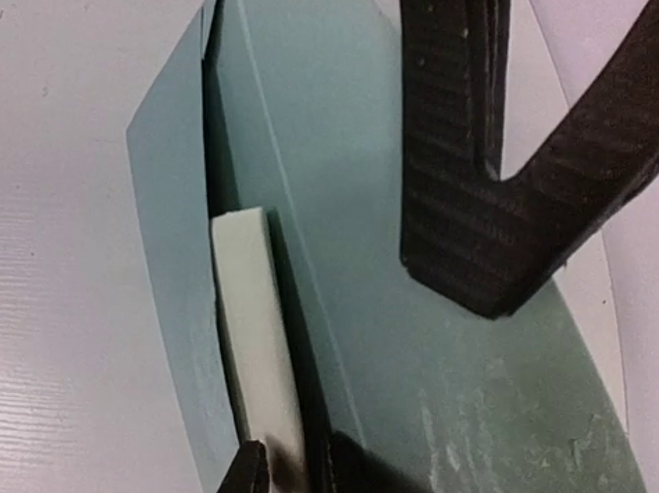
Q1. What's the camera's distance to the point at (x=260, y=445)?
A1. That's 0.090m.

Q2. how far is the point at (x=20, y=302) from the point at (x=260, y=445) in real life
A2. Straight line: 0.241m.

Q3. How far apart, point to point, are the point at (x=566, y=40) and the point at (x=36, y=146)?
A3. They're about 0.656m apart.

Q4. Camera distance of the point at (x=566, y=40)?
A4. The camera is 0.580m from the point at (x=566, y=40).

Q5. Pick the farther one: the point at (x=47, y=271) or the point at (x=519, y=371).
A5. My answer is the point at (x=47, y=271).

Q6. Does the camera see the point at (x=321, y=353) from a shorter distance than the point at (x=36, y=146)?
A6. Yes

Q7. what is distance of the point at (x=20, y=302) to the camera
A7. About 0.253m.

